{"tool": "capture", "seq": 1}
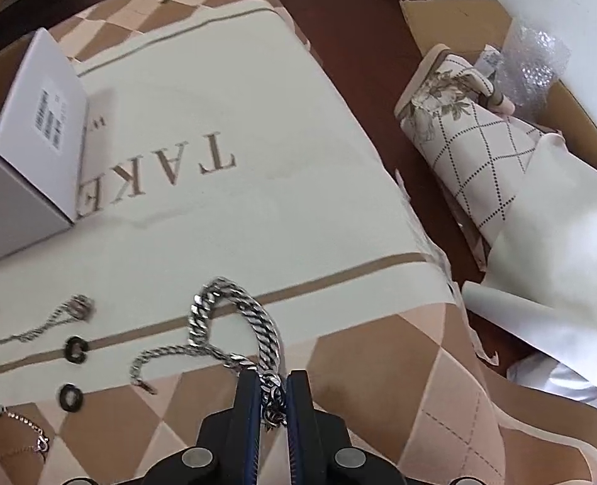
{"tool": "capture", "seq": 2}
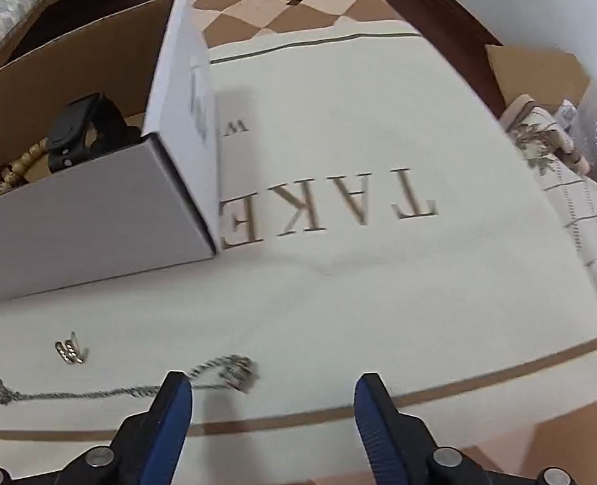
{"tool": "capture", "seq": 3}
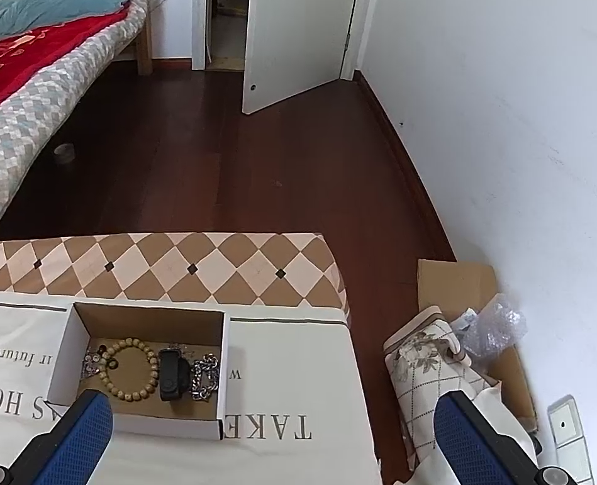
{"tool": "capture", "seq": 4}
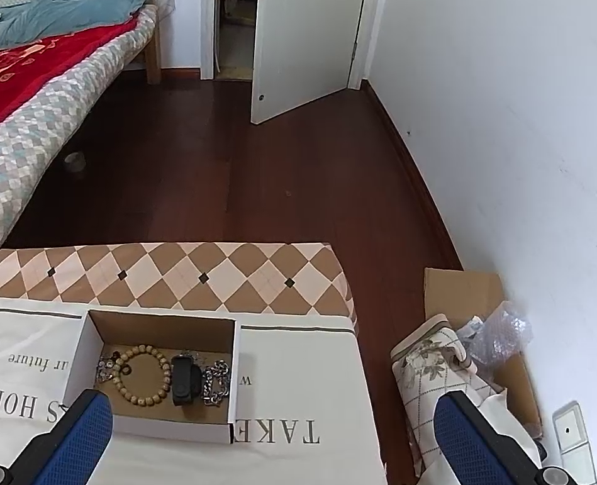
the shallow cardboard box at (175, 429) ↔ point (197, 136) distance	58.8 in
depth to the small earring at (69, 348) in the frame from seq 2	5.8 in
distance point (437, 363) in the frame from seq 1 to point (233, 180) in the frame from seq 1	5.1 in
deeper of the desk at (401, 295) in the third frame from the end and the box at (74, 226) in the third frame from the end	The desk
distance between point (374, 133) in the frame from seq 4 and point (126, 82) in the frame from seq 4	57.0 in
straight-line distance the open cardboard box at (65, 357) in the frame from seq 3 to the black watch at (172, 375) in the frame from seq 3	4.8 in
